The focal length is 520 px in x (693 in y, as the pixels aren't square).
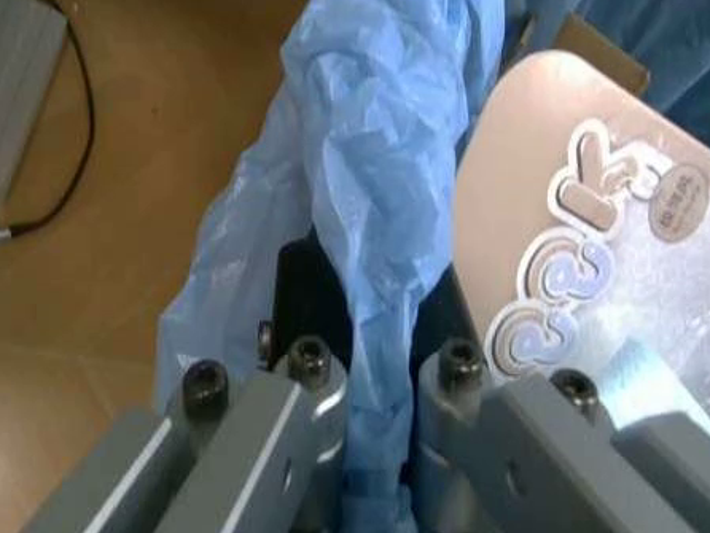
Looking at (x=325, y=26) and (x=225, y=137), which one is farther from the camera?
(x=225, y=137)

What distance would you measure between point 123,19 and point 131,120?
0.153 metres

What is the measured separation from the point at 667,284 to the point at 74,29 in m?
0.950

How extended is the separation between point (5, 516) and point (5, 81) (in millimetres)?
469

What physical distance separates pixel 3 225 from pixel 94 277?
140 mm

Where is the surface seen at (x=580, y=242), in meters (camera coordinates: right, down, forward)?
(0.050, -0.004, 0.120)

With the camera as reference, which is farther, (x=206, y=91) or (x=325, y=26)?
(x=206, y=91)

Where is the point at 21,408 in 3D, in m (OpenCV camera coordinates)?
(-0.462, 0.148, 0.680)

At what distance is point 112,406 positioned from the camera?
0.738 m

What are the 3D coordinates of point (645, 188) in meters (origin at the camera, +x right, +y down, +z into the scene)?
(0.063, -0.013, 0.117)

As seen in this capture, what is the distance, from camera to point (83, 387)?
28.53 inches

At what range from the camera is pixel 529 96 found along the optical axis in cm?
11.1

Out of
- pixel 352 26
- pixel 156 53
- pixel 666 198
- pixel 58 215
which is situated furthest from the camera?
pixel 156 53

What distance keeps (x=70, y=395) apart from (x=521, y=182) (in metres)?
0.762

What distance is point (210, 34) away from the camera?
962 mm

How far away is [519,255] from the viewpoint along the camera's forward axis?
120mm

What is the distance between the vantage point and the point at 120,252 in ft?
2.589

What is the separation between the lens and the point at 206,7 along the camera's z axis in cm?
97.2

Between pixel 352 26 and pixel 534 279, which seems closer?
pixel 352 26

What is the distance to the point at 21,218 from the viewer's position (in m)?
0.729

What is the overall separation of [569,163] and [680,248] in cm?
3.1

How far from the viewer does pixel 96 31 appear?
0.849m

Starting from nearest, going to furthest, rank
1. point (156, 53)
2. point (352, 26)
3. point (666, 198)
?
point (352, 26) < point (666, 198) < point (156, 53)
